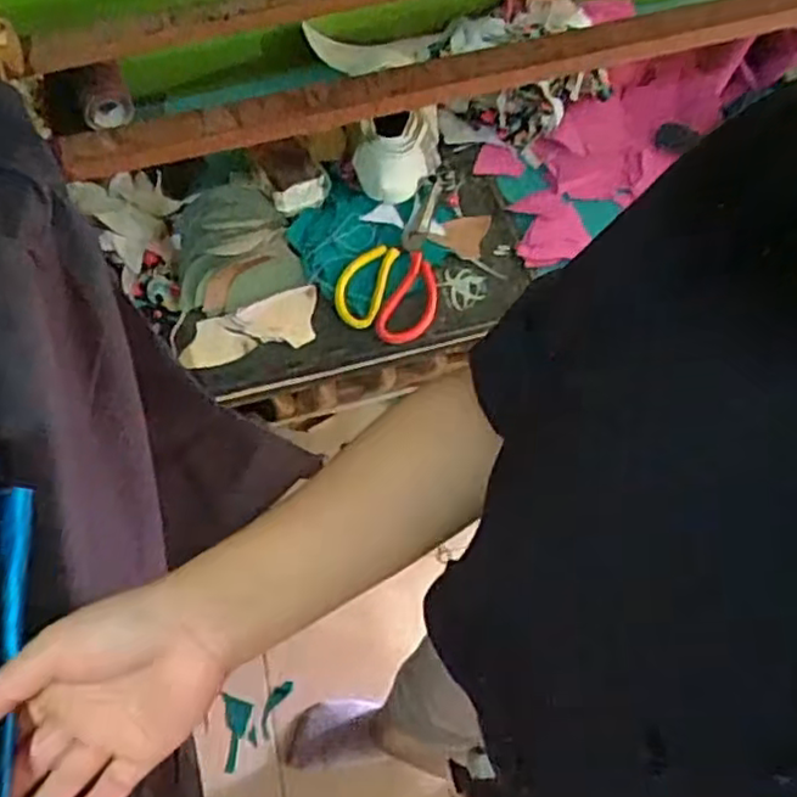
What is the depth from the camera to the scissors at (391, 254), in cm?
87.9
